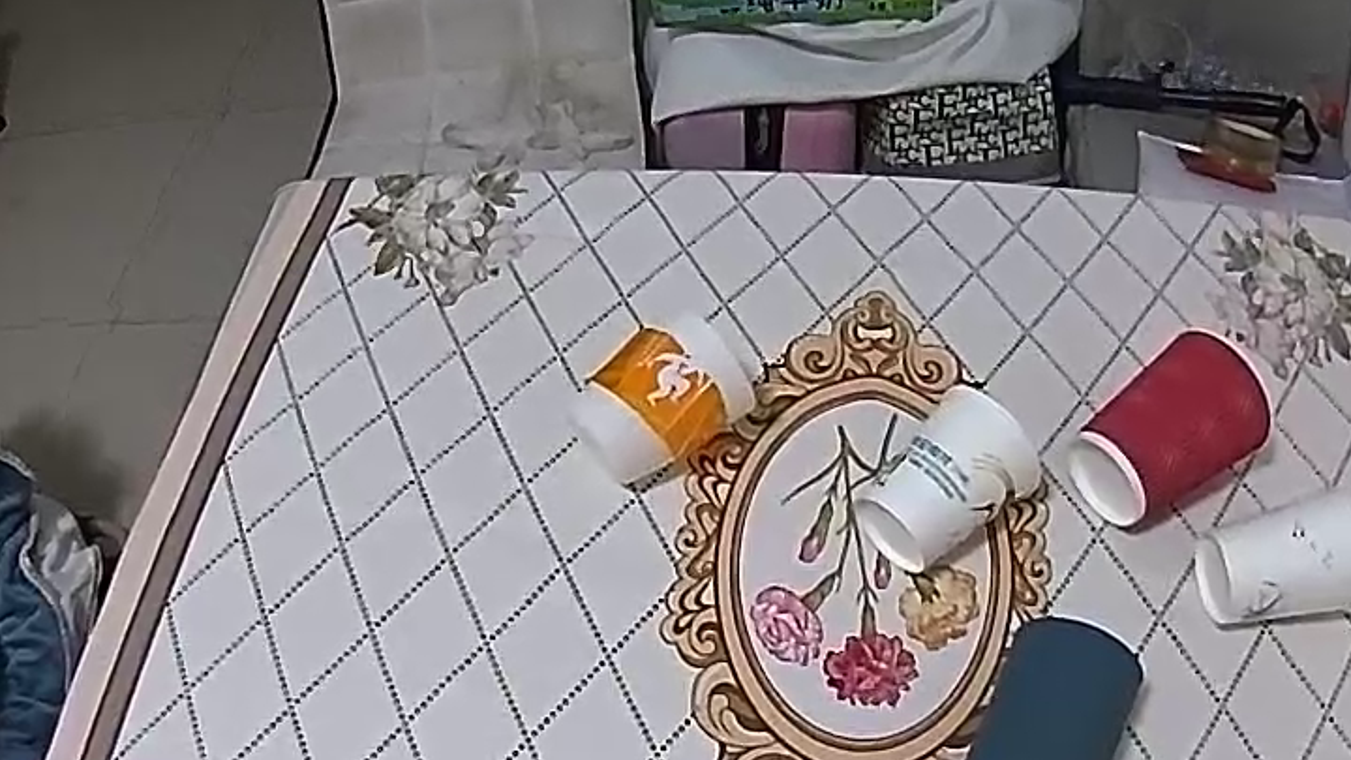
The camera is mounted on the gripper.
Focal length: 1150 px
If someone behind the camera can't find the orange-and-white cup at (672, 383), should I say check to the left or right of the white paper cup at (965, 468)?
left
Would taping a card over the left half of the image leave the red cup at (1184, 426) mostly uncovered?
yes
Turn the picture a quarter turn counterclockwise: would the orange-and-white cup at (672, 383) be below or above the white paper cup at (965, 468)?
below
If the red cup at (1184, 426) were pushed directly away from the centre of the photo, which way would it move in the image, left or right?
right
